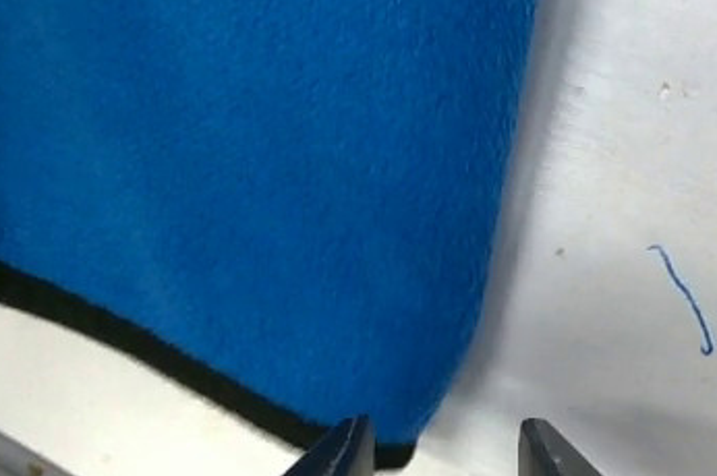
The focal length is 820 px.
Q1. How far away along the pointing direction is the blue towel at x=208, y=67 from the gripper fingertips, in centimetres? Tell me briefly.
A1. About 6 cm along the axis.

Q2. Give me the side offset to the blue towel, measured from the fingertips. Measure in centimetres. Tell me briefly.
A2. Approximately 5 cm to the left.

